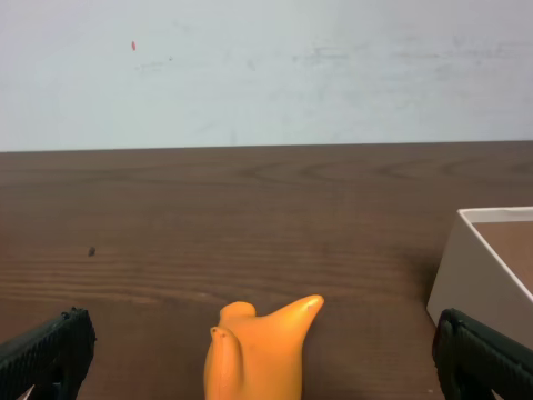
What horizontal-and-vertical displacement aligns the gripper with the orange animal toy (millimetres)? left 2, down 94
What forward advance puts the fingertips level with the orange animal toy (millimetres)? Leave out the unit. 71
